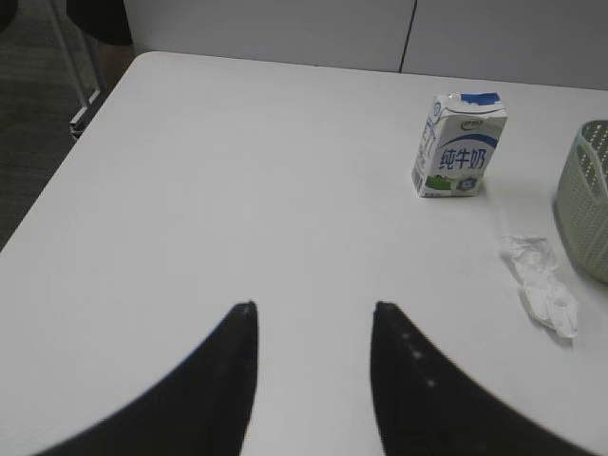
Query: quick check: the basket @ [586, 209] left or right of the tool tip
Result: My answer: right.
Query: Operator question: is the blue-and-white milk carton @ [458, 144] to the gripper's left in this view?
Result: No
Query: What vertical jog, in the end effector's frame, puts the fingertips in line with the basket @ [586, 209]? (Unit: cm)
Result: It's 7.2 cm down.
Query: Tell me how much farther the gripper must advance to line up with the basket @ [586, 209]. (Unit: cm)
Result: 30.0 cm from the fingertips.
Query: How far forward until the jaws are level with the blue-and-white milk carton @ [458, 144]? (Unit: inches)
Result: I'd say 14.3 in.
